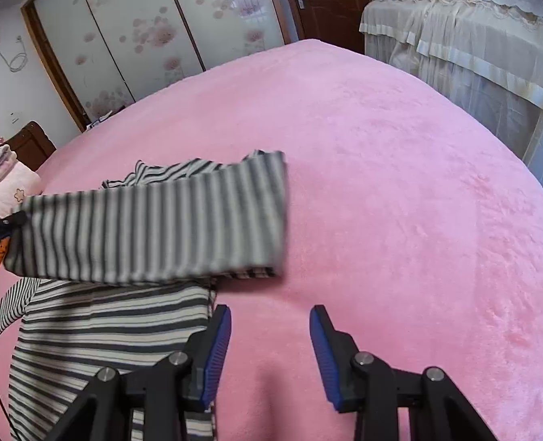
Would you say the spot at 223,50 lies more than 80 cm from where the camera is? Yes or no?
Yes
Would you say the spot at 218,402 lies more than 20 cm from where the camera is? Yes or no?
No
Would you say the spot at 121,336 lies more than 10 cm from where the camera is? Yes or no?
Yes
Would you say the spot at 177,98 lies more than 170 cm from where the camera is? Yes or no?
No
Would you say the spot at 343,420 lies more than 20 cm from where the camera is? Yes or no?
No
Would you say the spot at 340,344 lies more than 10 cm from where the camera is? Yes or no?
No
